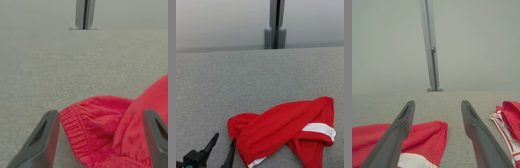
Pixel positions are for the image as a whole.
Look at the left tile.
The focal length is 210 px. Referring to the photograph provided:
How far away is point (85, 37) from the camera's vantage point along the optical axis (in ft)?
1.356

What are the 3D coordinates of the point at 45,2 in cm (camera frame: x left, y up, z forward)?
(12.5, 26.6, 71.8)

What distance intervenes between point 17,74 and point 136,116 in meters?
0.185

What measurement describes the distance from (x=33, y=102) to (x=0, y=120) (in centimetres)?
4.2

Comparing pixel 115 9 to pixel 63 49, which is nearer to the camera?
pixel 63 49

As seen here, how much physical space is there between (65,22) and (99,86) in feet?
1.794

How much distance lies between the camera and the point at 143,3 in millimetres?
791

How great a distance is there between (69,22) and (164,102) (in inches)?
25.27

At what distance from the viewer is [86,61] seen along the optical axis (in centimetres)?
33.2

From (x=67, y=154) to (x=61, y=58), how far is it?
0.173m

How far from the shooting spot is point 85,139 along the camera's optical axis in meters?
0.173

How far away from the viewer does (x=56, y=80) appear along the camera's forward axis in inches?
11.31

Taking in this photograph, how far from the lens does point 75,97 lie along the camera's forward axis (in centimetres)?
26.1

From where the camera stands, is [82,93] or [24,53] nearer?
[82,93]

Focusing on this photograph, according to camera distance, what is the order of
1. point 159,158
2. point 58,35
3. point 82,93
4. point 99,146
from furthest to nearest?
point 58,35 → point 82,93 → point 99,146 → point 159,158

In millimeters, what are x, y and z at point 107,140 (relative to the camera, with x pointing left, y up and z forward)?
(-21, -49, 177)

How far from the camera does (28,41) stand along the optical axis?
0.381 m

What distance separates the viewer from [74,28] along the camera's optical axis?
0.795 metres

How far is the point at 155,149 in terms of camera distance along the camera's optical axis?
0.081 meters

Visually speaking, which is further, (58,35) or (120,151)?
(58,35)

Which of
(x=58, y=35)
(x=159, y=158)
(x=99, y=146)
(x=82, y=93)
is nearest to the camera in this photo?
(x=159, y=158)

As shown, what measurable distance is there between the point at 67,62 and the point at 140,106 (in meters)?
0.166

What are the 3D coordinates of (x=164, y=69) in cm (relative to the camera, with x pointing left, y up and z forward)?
(-13.1, 2.4, 32.8)
